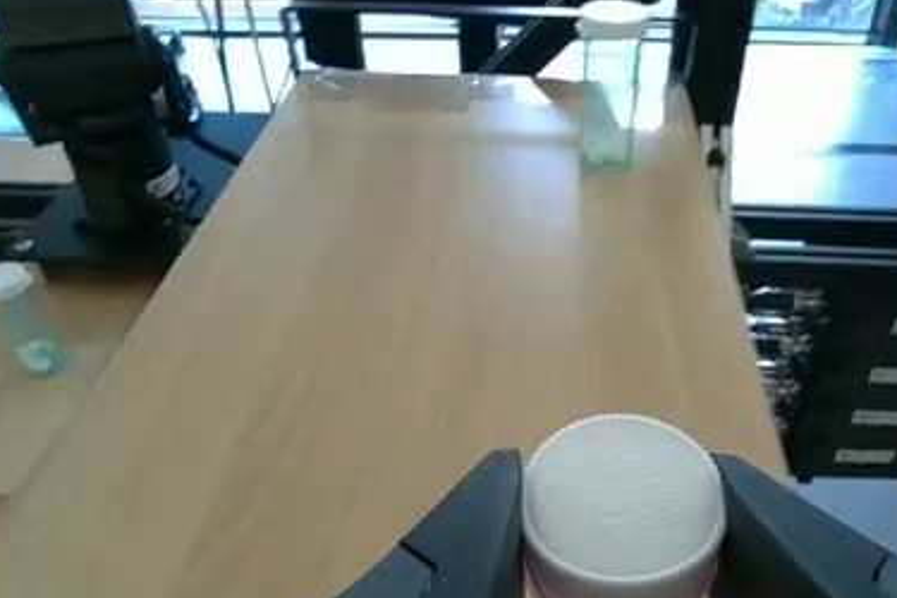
Please estimate the fingertips' distance from the pink bottle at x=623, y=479. A rough figure will do. Answer: It measures 7 mm.
